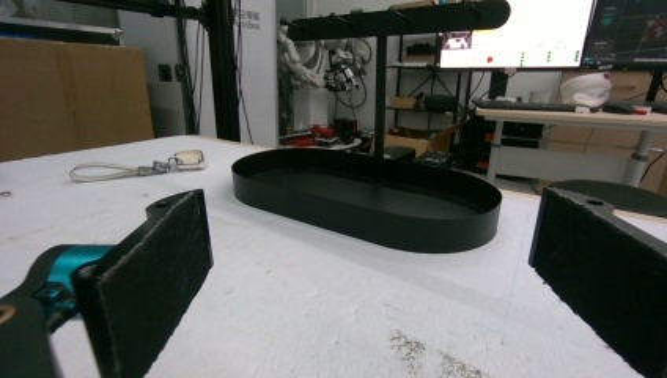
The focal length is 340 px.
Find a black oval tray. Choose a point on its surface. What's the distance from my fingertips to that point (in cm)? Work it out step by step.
Where the fingertips would meet: at (360, 208), depth ≈ 11.2 cm
Black oval tray: at (425, 208), depth ≈ 35.7 cm
Ahead = object depth - fingertip depth = 35.7 - 11.2 = 24.5 cm
Right of the fingertips ≈ 8.7 cm
Down from the fingertips ≈ 1.5 cm
Straight-line distance = sqrt(ahead^2 + right^2 + down^2) = sqrt(24.5^2 + 8.7^2 + 1.5^2) = 26.0 cm
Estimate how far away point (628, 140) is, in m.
2.068
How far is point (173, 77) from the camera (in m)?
2.170
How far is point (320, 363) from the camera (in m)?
0.166
